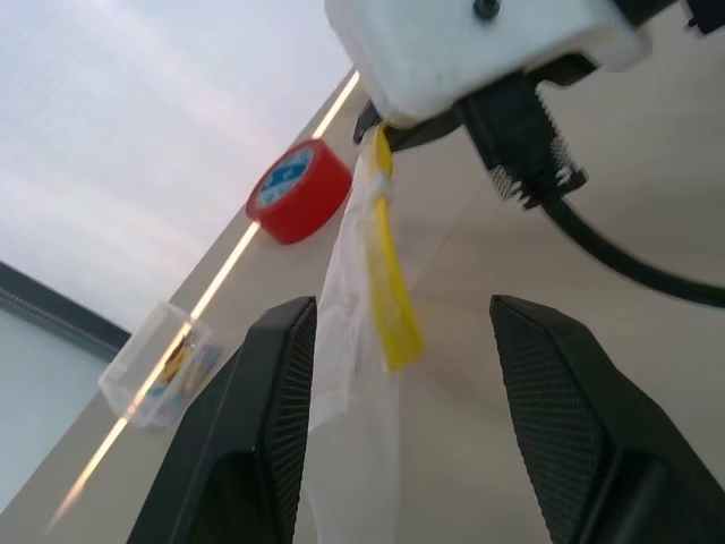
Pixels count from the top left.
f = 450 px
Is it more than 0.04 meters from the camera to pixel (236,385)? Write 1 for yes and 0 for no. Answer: 1
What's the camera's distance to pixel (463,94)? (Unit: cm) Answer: 10.7 centimeters
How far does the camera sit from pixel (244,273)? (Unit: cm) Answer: 51.8 centimeters
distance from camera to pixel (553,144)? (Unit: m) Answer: 0.111 meters
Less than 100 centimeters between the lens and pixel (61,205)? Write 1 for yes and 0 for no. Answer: 1
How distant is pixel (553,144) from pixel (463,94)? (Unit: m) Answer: 0.026 meters
